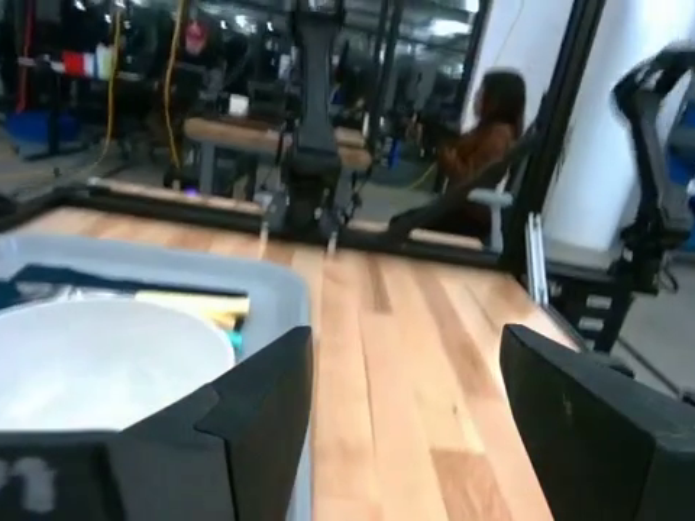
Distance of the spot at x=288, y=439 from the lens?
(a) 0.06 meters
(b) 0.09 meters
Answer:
(b) 0.09 meters
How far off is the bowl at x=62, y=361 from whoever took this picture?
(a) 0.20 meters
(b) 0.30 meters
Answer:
(b) 0.30 meters
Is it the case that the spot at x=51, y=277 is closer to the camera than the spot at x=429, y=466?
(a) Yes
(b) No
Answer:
(b) No
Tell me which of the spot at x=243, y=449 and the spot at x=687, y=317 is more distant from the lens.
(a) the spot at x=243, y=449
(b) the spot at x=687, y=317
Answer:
(b) the spot at x=687, y=317
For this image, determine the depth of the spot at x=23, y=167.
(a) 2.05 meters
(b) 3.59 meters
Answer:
(b) 3.59 meters
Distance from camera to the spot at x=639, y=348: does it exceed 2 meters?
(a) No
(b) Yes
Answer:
(b) Yes
